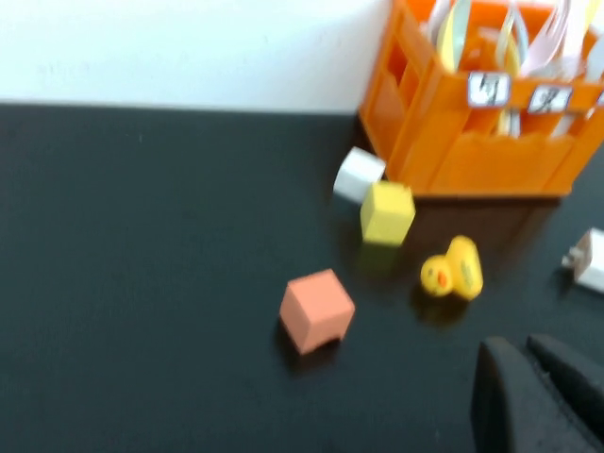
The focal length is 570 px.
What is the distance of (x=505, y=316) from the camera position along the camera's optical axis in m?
0.496

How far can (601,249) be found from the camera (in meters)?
0.537

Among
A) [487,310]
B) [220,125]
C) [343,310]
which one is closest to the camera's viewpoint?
[343,310]

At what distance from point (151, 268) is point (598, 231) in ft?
1.520

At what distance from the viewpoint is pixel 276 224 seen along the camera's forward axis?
20.26 inches

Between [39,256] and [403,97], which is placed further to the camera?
[403,97]

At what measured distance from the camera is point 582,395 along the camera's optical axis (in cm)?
9.0

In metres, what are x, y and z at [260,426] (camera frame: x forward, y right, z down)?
(0.377, -0.025, 0.126)

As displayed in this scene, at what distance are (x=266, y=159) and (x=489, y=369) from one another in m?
0.491

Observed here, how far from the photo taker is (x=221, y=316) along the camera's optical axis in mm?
431

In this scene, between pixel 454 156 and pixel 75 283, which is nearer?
pixel 75 283

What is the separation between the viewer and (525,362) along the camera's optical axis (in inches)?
3.84

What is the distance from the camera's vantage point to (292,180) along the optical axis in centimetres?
56.3

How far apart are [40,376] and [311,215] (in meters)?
0.265

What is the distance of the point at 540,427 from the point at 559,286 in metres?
0.504

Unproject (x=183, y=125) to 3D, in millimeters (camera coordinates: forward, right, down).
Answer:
(589, -118, -113)

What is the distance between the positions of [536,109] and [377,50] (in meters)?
0.191

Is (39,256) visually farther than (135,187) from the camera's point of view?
No

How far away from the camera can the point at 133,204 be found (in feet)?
1.624

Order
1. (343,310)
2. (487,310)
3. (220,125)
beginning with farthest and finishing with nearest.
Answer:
(220,125) > (487,310) > (343,310)

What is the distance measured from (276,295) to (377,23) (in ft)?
1.045

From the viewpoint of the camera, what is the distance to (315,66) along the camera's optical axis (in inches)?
24.15

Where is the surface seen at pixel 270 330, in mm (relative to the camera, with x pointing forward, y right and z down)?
(432, -21, 73)
